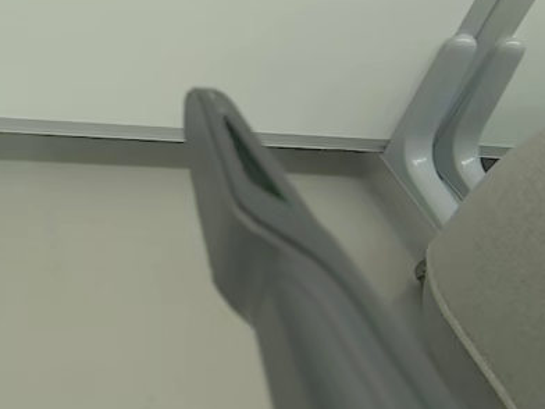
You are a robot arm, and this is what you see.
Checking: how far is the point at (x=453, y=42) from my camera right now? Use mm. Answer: about 872mm
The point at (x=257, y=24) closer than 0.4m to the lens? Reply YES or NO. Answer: NO
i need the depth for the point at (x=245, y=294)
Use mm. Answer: about 98mm
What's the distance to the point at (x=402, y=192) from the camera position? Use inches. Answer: about 39.5in
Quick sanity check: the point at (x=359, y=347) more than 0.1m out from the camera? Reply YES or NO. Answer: NO
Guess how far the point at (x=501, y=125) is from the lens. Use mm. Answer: about 1019mm
